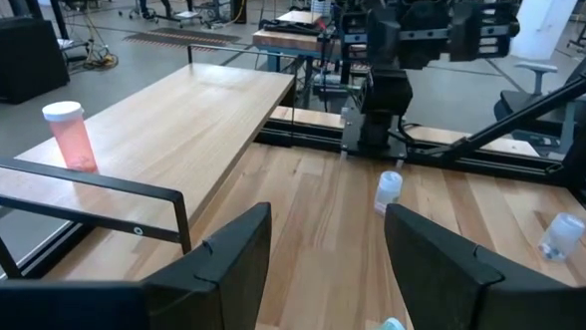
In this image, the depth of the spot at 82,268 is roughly 37.9 cm.
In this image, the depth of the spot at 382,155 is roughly 59.6 cm.
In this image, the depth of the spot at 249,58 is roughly 358.8 cm.
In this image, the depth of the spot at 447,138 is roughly 68.4 cm.
